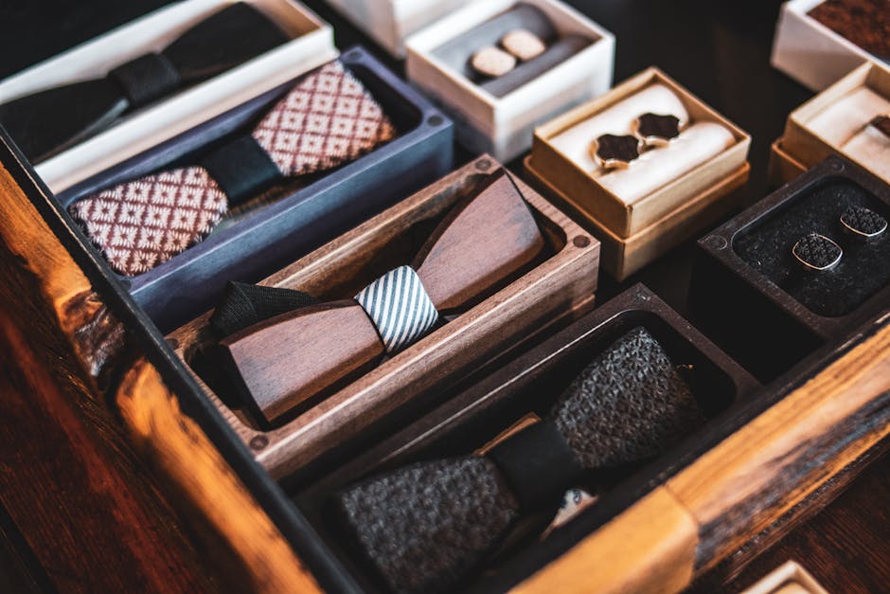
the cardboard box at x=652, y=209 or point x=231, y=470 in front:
Point x=231, y=470
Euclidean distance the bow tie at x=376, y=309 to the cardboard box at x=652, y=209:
112 mm
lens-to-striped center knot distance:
483 mm
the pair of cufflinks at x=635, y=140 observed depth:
543 mm
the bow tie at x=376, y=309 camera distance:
482 mm
